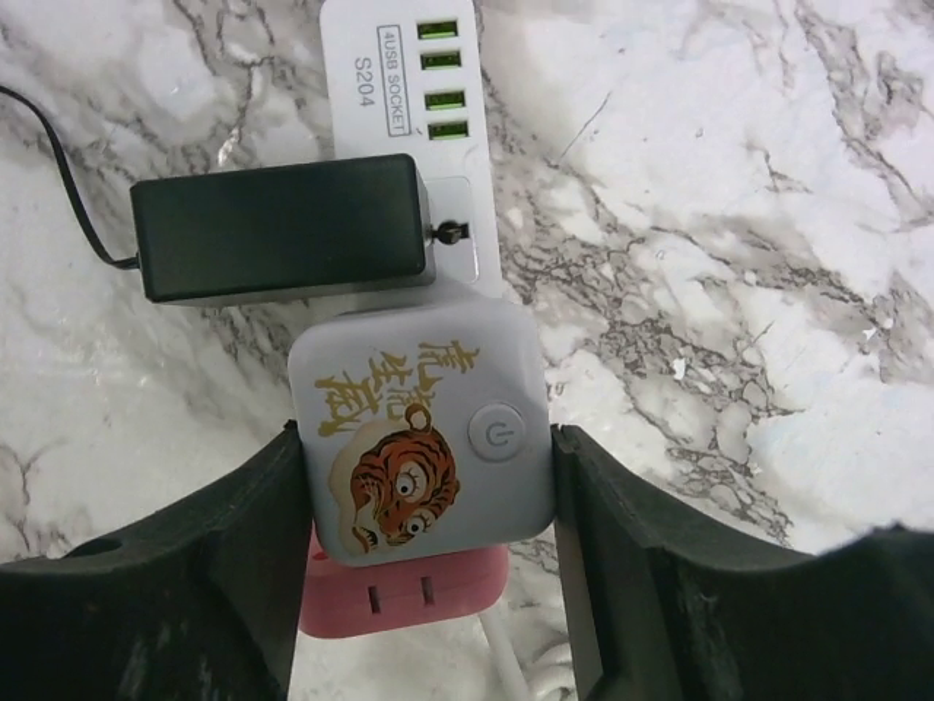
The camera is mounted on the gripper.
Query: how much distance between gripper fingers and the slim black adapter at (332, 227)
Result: 2.3 in
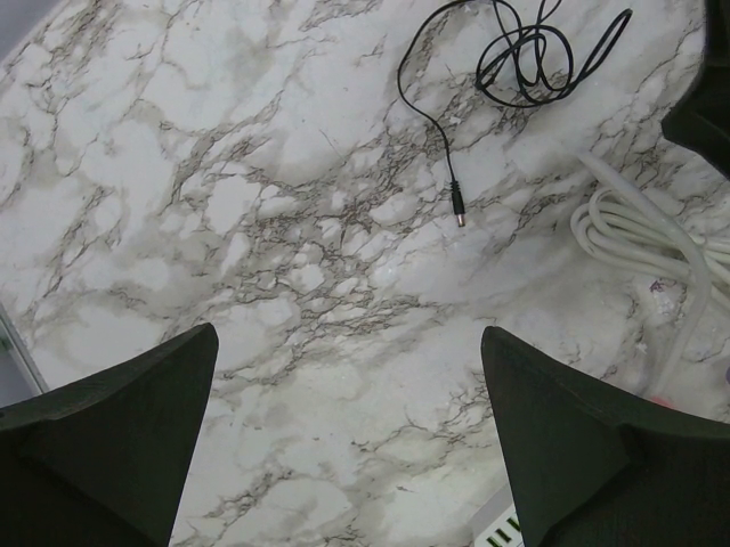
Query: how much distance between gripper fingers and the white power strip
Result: 10.4 in
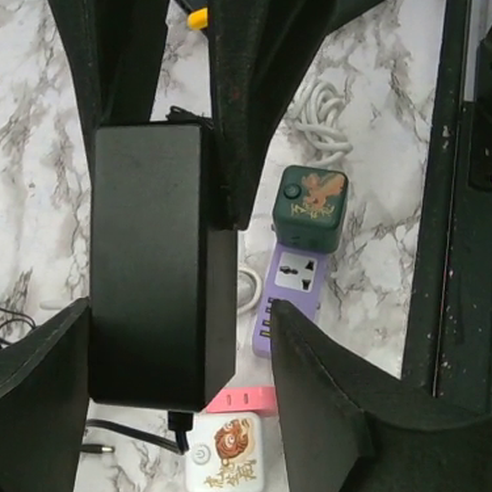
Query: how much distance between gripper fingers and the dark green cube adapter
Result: 12.0 in
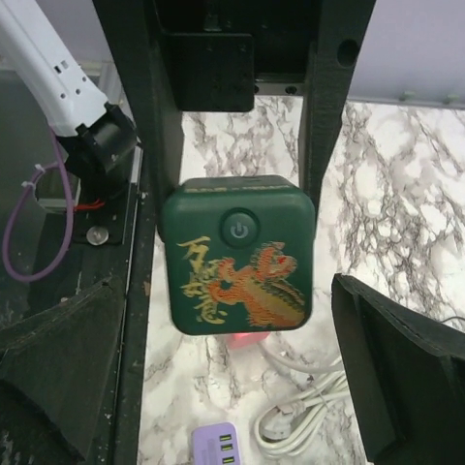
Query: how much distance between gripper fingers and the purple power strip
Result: 13.2 in
